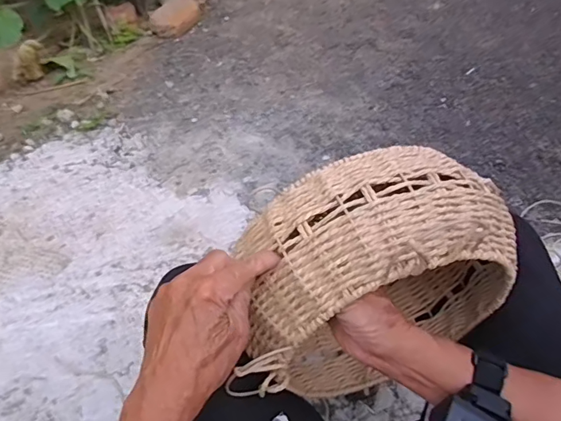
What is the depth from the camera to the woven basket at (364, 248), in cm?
48.0
